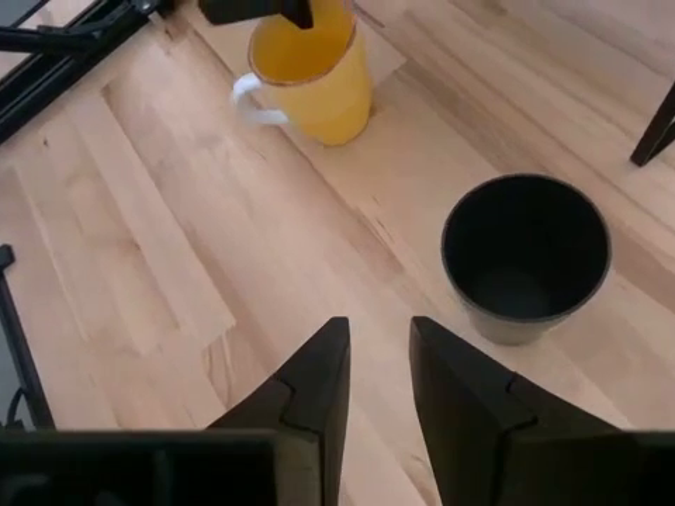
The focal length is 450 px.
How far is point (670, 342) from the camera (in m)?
0.30
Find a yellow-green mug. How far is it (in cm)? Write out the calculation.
Location: (307, 62)
Endpoints: (250, 47), (372, 85)
Size in the image = sqrt((372 - 250)**2 + (85 - 47)**2) = 128 px
Physical size ~ 10.4 cm
Distance from the camera = focal length * physical size / size in the image = 450 * 10.4 / 128 = 36.6 cm
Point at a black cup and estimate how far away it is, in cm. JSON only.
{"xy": [525, 234], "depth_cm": 28.2}
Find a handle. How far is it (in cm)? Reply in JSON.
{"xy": [266, 117], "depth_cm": 44.1}
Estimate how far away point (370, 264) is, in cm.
37.9
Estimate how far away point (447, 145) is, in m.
0.40
